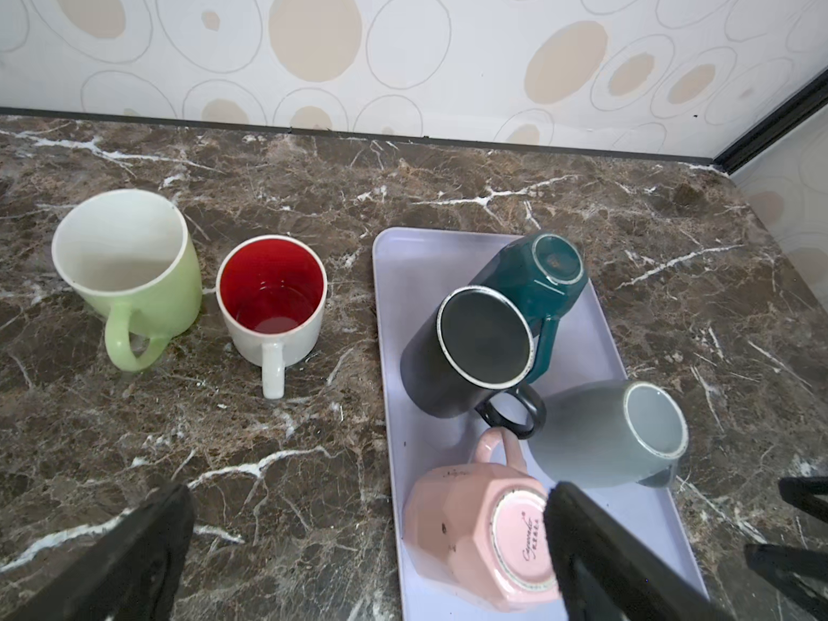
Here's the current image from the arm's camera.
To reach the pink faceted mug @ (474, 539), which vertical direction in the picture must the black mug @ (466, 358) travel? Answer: down
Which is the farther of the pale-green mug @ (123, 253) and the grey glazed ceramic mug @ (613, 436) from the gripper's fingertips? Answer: pale-green mug
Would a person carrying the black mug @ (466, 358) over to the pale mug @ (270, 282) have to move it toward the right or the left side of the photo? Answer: left
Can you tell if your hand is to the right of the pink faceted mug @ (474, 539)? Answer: No
